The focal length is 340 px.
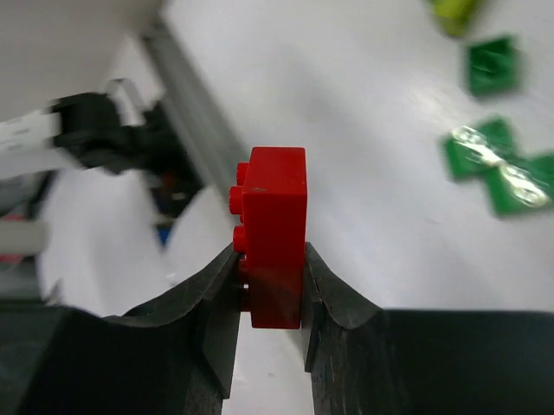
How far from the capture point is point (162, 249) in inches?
19.11

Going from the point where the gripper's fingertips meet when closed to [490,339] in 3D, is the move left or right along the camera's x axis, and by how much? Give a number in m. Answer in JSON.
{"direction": "right", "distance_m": 0.025}

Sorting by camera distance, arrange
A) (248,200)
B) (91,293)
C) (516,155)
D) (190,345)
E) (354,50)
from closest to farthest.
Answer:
(190,345), (248,200), (516,155), (354,50), (91,293)

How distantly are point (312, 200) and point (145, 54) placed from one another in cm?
42.7

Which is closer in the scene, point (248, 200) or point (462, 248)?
point (248, 200)

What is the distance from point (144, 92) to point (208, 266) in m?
0.531

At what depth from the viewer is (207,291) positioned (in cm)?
8.8

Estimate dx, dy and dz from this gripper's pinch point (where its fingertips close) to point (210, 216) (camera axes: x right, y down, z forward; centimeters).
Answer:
(-8.6, -0.5, 27.4)

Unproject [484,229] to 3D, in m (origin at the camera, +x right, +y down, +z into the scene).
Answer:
(0.144, 0.018, 0.243)

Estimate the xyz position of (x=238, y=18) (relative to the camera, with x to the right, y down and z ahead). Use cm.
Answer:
(-5.8, -23.5, 42.5)

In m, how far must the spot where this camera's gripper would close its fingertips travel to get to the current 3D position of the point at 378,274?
0.169

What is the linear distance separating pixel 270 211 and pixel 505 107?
224mm

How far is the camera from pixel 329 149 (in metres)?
0.328

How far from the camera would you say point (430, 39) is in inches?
10.87

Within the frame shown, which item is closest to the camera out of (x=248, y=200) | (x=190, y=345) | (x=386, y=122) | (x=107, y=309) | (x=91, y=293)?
(x=190, y=345)

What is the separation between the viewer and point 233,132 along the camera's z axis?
0.415 m

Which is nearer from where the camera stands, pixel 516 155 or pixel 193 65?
pixel 516 155

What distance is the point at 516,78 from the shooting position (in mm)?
236

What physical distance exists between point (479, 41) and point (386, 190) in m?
0.131

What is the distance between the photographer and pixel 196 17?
48.0 centimetres

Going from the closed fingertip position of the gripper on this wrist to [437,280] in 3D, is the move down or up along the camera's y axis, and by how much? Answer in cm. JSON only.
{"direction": "down", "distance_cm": 3.9}

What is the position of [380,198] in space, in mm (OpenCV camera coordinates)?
(83, -6, 293)

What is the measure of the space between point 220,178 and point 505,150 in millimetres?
303

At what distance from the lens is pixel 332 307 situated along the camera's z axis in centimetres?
7.7

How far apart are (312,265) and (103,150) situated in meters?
0.378

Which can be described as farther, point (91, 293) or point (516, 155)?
point (91, 293)

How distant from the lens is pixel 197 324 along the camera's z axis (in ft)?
0.233
